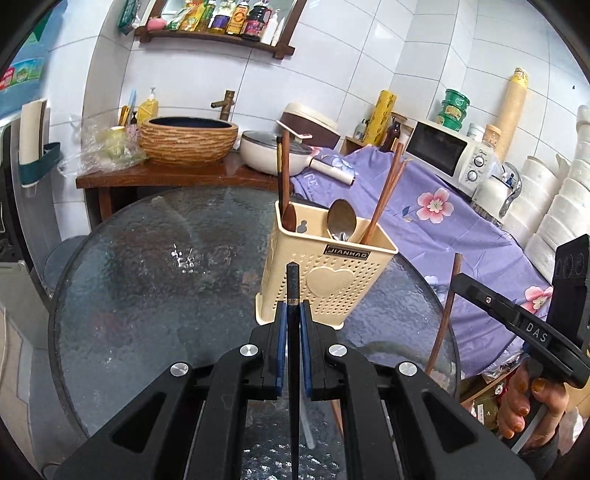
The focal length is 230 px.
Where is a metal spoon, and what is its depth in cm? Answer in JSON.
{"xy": [341, 220], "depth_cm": 27.0}
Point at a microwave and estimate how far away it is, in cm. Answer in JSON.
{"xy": [464, 162], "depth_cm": 70.2}
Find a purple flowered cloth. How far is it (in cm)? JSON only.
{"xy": [431, 224], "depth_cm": 75.7}
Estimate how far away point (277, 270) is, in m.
0.235
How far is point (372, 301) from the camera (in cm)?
40.3
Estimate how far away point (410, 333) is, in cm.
35.4
